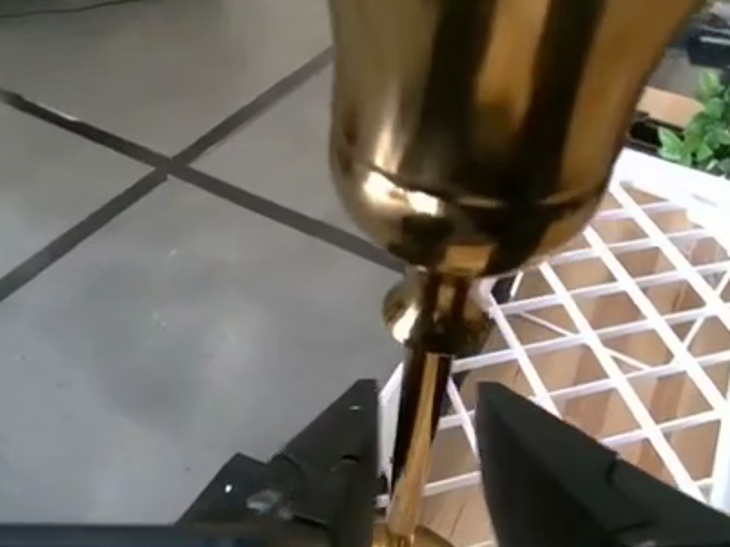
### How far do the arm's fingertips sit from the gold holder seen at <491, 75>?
It measures 6.7 centimetres.

